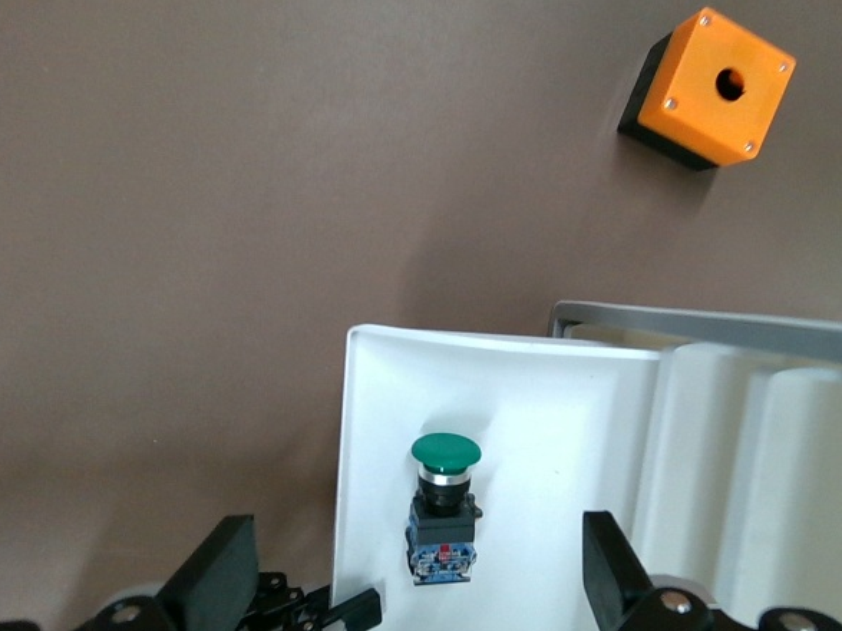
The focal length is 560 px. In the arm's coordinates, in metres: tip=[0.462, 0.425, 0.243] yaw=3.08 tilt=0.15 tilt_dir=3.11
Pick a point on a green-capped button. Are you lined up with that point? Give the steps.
Green-capped button: at (443, 508)
Where the gripper would land: (398, 419)
Offset right in the image ≈ 0.021 m
Offset up in the image ≈ -0.042 m
Image right, in the arm's axes = (cos(yaw), sin(yaw)) = (cos(3.08), sin(3.08)) = (-0.998, 0.062)
Image up, in the arm's axes = (-sin(yaw), cos(yaw)) = (-0.062, -0.998)
Move = offset right · image right + offset up · image up = 0.021 · (-0.998, 0.062) + (-0.042) · (-0.062, -0.998) = (-0.018, 0.043) m
Goal = tip + move = (0.462, 0.425) + (-0.018, 0.043) = (0.444, 0.468) m
Distance to move = √((-0.018)² + 0.043²) = 0.047 m
Lined up (within 0.02 m)? 0.047 ≥ 0.02, so no
